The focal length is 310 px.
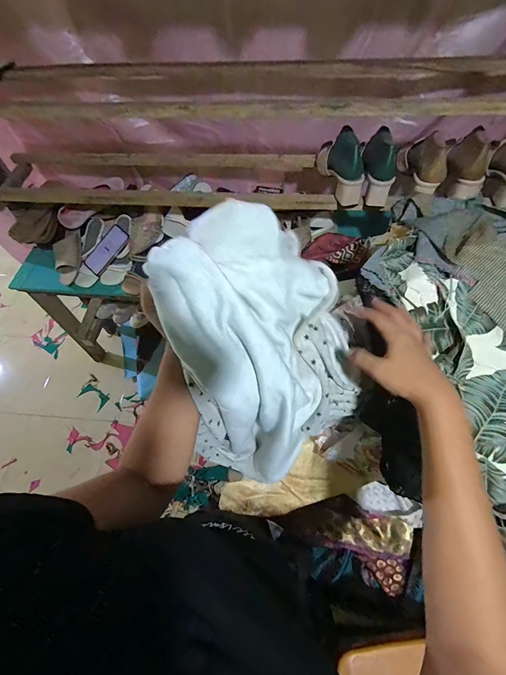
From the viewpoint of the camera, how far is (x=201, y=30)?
73.3cm

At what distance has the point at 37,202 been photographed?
3.156ft

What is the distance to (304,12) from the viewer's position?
702mm

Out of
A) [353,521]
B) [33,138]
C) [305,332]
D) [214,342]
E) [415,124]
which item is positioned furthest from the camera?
[33,138]

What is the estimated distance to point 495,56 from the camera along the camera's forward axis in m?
0.736

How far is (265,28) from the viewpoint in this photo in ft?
2.383

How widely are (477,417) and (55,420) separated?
1.625 m

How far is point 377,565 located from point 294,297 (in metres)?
0.619

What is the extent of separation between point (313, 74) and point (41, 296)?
3.591ft

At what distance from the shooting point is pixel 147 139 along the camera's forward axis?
40.36 inches

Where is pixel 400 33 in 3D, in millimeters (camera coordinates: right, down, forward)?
(348, -716, 723)

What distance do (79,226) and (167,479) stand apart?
933 millimetres

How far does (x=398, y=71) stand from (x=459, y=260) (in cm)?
65.6

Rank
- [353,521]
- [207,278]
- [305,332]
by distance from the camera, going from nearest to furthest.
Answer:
[207,278]
[305,332]
[353,521]

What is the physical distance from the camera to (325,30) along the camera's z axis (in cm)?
72.6

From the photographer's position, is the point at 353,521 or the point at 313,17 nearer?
the point at 353,521

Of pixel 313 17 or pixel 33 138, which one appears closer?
pixel 313 17

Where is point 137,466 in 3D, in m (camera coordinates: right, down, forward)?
(-0.131, 0.146, 0.348)

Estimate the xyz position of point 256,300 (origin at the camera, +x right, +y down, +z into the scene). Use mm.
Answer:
(3, -31, 259)

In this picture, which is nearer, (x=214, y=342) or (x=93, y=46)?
(x=214, y=342)

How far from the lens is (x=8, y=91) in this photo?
0.755 meters

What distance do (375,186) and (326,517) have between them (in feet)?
2.465

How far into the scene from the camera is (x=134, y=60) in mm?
786
